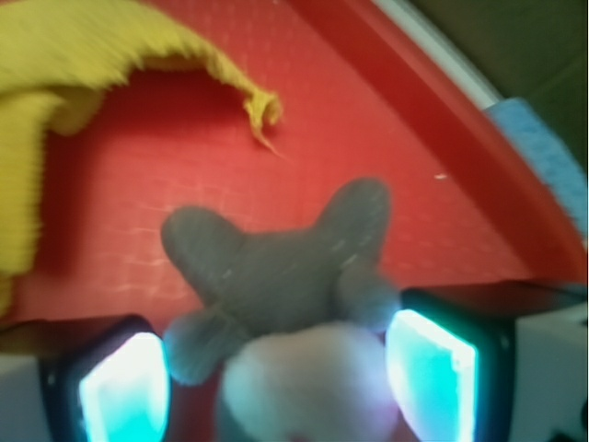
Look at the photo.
Depth to the spot at column 113, row 271, please.
3.4 inches.
Find which of the spot at column 77, row 65 and the spot at column 395, row 34 lies farther from the camera.
The spot at column 395, row 34 sits farther back.
Is the spot at column 173, row 120 at less than 6 inches from the camera? Write 1 for yes and 0 for no.
1
Is the spot at column 69, row 72 out past 1.3 inches from the camera? Write 1 for yes and 0 for no.
1
Does the gap between the lens and the spot at column 97, row 215 exceed 2 inches? Write 1 for yes and 0 for no.
1
What's the depth to the spot at column 14, row 308?
Somewhere near 3.1 inches.
Estimate the real-world distance between the spot at column 173, row 120 and the spot at column 77, row 65.
About 1.3 inches.
